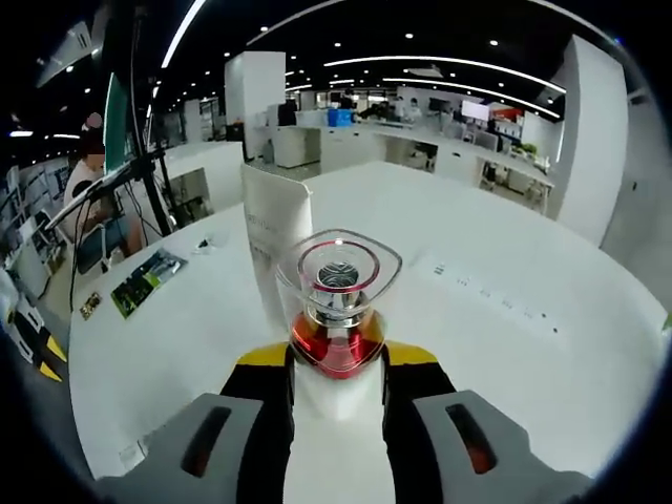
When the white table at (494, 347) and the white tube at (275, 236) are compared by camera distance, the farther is the white table.
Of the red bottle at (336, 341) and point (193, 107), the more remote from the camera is point (193, 107).
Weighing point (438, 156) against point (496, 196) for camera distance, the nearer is point (496, 196).
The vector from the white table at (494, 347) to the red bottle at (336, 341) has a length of 9.1 inches.
